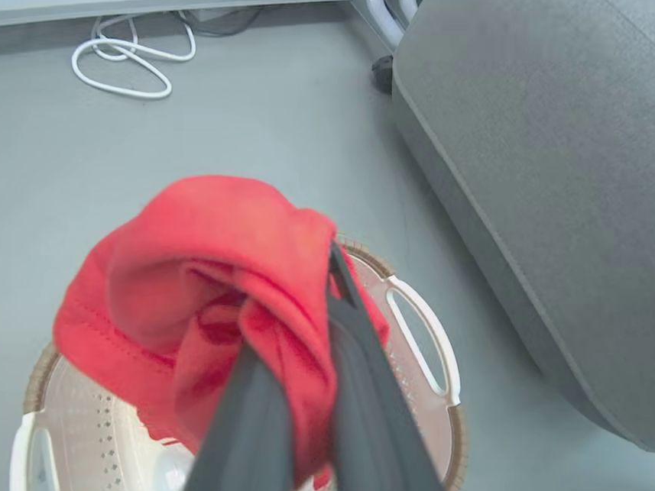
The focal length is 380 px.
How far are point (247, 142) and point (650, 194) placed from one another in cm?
46.4

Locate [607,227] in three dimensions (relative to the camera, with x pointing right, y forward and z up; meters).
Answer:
(0.239, 0.315, 0.015)

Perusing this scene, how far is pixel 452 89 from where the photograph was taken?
42.3 cm

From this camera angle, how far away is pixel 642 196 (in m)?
0.289

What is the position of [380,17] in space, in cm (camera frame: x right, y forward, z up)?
(9.6, 64.6, 41.1)

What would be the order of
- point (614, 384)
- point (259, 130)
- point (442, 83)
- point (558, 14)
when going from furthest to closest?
point (259, 130) > point (442, 83) > point (614, 384) > point (558, 14)

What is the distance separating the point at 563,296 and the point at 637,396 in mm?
102

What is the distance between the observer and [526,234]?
388mm

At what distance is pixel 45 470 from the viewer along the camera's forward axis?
0.232m

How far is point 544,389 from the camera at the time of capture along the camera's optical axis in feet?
1.638

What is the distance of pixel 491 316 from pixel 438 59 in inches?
13.71

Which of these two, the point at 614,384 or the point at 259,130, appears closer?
the point at 614,384

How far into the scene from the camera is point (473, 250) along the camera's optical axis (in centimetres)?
48.7

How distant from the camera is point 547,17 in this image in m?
0.320

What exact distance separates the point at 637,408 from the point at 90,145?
26.35 inches

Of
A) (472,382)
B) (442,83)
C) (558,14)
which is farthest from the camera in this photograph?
(472,382)

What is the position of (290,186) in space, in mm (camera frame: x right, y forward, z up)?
(-53, 530, 84)

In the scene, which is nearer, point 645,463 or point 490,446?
point 490,446

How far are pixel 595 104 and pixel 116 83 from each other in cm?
58.8

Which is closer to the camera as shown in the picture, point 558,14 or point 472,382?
point 558,14

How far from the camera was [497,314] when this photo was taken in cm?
53.1

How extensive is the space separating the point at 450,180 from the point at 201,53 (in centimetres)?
44.8

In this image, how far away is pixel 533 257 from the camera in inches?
15.32
